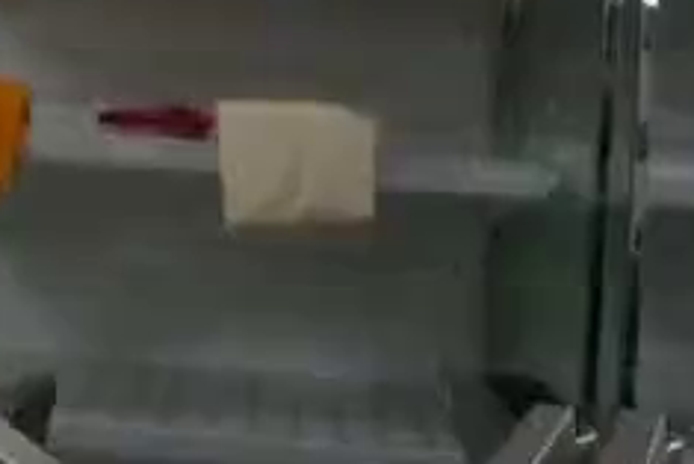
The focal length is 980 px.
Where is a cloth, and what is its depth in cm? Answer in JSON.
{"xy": [296, 143], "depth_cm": 123.1}
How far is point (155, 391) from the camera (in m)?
1.421
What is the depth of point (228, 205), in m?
1.228
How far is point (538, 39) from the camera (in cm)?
138.4
